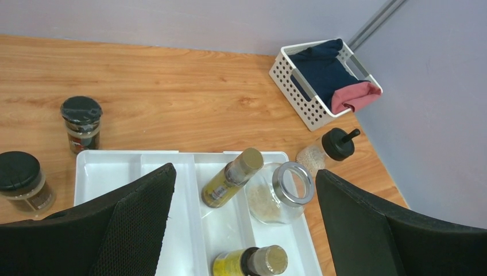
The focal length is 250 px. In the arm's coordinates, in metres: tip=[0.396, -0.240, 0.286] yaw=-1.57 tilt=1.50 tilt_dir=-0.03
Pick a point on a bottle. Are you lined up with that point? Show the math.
Bottle: pixel (225, 184)
Going straight down, the gripper lands at: (169, 252)
Error right in the picture ≈ 0.045 m
Error up in the picture ≈ 0.076 m
Picture right, in the arm's axes = (cos(yaw), sin(yaw)) = (cos(-1.57), sin(-1.57)) = (0.001, -1.000)
Picture up, in the arm's axes = (-sin(yaw), cos(yaw)) = (1.000, 0.001)
Move = error right × picture right + error up × picture up = 0.045 × (0.001, -1.000) + 0.076 × (1.000, 0.001) = (0.076, -0.045) m
New position = tip + move = (0.396, -0.240) + (0.076, -0.045) = (0.472, -0.285) m
Distance to move = √(0.076² + (-0.045)²) = 0.088 m
Lined up (within 0.02 m)? 0.088 ≥ 0.02, so no
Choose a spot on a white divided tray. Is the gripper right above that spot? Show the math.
White divided tray: pixel (208, 231)
Going straight down, the gripper lands at: (169, 252)
Error right in the picture ≈ 0.054 m
Error up in the picture ≈ 0.037 m
Picture right, in the arm's axes = (cos(yaw), sin(yaw)) = (cos(-1.57), sin(-1.57)) = (0.001, -1.000)
Picture up, in the arm's axes = (-sin(yaw), cos(yaw)) = (1.000, 0.001)
Move = error right × picture right + error up × picture up = 0.054 × (0.001, -1.000) + 0.037 × (1.000, 0.001) = (0.037, -0.054) m
New position = tip + move = (0.396, -0.240) + (0.037, -0.054) = (0.433, -0.294) m
Distance to move = √(0.037² + (-0.054)²) = 0.065 m
Lined up (within 0.02 m)? 0.065 ≥ 0.02, so no
